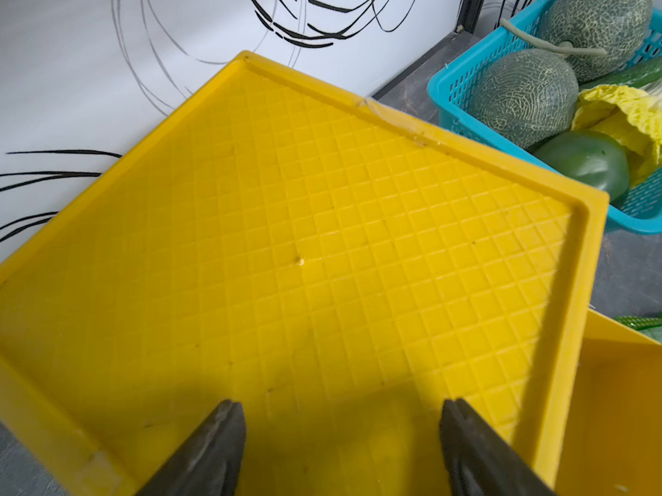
(1) What side-to-side motion aligns the claw with the teal basket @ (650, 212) (m)?
Solution: 0.29 m to the right
(2) Along the approach direction, how far must the gripper still advance to reach the teal basket (m)?
Solution: 0.20 m
